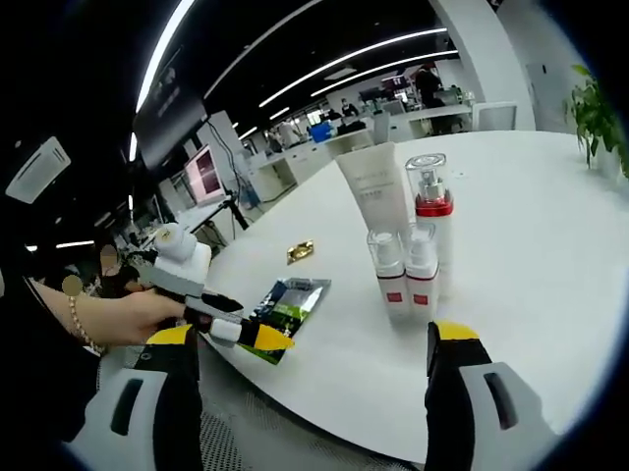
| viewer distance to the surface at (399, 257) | 17.1 cm |
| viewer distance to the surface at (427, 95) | 273.3 cm |
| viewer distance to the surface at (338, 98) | 477.9 cm |
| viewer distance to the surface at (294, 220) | 63.8 cm |
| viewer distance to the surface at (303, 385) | 19.6 cm |
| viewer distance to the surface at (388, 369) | 17.5 cm |
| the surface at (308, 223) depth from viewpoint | 57.6 cm |
